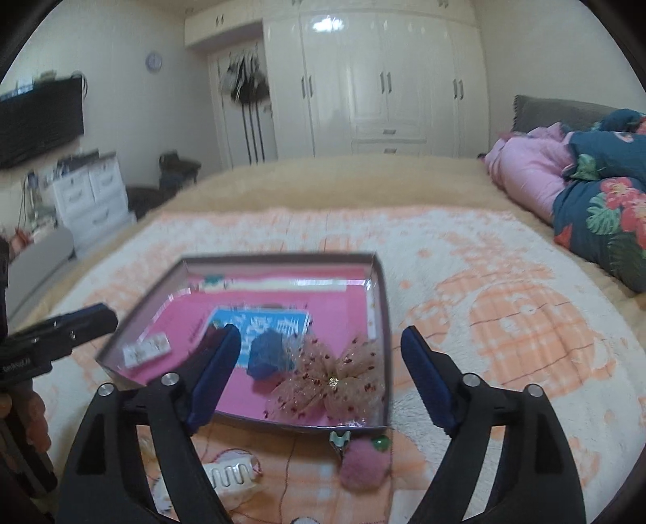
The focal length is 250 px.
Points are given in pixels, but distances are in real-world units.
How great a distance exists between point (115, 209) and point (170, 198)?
0.443m

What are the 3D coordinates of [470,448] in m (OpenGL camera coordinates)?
(0.039, -0.048, -0.042)

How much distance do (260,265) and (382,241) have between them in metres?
0.200

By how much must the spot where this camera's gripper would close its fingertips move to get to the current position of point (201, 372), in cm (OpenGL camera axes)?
(-4.2, -0.1, 5.7)

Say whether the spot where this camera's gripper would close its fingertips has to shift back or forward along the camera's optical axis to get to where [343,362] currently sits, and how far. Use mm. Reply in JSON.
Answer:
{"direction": "forward", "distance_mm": 58}

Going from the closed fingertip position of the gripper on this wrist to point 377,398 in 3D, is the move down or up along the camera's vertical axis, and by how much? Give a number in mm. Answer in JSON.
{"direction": "down", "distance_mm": 52}

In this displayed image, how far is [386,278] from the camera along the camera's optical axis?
31.7cm

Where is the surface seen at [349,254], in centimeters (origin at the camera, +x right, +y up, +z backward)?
(3.8, 1.4, -32.1)

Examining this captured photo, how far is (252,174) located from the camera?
1177 mm

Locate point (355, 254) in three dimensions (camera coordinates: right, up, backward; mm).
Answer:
(46, 13, -319)

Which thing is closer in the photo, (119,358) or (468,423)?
(468,423)

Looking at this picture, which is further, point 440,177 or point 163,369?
point 440,177

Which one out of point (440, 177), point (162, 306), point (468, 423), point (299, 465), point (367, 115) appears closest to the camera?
point (468, 423)

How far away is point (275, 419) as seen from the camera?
0.150m

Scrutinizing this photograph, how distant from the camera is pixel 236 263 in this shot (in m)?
0.350

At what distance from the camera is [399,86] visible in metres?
1.928

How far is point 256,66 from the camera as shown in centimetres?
229.1

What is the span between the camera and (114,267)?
421mm

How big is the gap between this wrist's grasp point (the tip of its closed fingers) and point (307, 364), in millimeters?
79

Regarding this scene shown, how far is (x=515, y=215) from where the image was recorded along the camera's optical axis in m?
0.495

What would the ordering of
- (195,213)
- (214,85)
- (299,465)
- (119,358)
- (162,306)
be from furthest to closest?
(214,85)
(195,213)
(162,306)
(119,358)
(299,465)

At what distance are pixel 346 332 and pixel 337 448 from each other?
0.137 metres

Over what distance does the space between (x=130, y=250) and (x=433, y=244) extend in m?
0.673

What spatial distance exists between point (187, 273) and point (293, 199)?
39.5cm

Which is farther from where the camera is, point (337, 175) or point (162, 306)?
point (337, 175)

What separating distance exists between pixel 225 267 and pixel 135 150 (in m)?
2.161

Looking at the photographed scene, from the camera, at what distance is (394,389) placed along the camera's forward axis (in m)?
0.188
